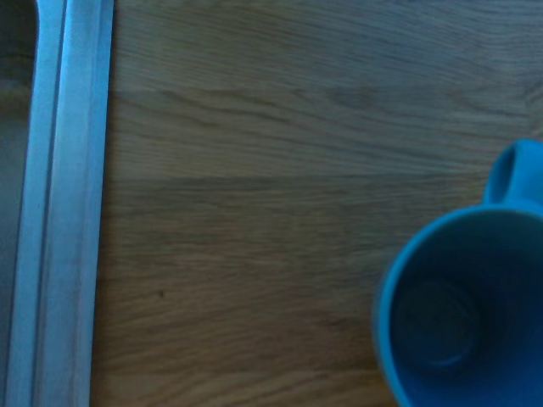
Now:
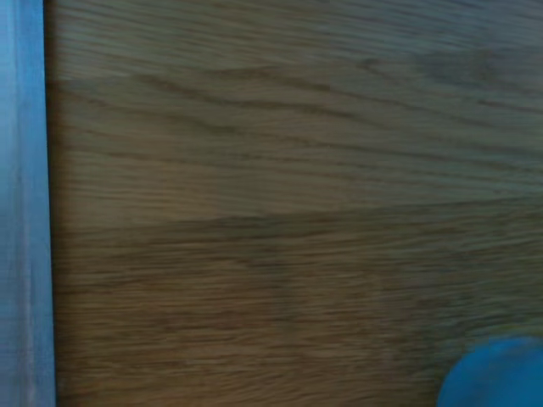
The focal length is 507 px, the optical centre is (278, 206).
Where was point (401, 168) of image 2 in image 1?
[314, 153]
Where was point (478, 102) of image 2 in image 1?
[361, 117]
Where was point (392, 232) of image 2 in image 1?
[306, 190]
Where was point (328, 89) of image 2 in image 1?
[273, 105]
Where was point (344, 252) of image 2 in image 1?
[276, 200]
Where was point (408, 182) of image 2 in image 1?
[317, 162]
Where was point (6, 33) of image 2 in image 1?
[88, 62]
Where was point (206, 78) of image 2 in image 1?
[201, 95]
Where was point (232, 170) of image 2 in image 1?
[213, 148]
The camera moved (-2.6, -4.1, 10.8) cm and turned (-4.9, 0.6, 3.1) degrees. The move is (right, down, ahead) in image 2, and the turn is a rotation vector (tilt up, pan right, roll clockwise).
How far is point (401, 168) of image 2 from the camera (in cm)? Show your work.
Same point in image 1: (314, 153)
Lens distortion: small
With the camera's turn undone = (314, 153) rotated by (4.9, -0.6, -3.1) degrees = (305, 107)
Shift in x = 305 - 401 = -96 px
Pixels from centre = 305 - 278 = 27 px
Depth = (focal length * move right - pixels from centre * move ahead) / shift = (507 * (-2.6) - 27 * 10.8) / (-96) = (-1318.2 - 291.6) / (-96) = -1609.8 / (-96) = 16.8 cm
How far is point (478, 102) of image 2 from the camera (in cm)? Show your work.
Same point in image 1: (361, 117)
Lens distortion: small
With the camera's turn undone = (361, 117) rotated by (4.9, -0.6, -3.1) degrees = (351, 67)
Shift in x = 351 - 478 = -127 px
Pixels from centre = 351 - 278 = 73 px
Depth = (focal length * move right - pixels from centre * move ahead) / shift = (507 * (-2.6) - 73 * 10.8) / (-127) = (-1318.2 - 788.4) / (-127) = -2106.6 / (-127) = 16.6 cm
